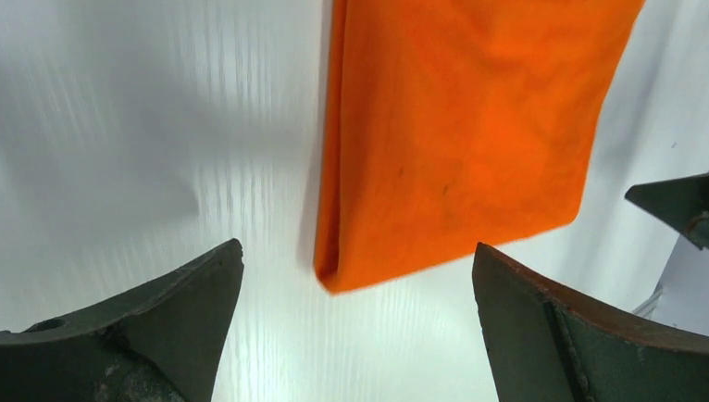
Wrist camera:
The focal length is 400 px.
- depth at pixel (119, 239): 15.1 centimetres
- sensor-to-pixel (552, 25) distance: 24.1 centimetres
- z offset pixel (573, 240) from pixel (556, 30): 14.4 centimetres
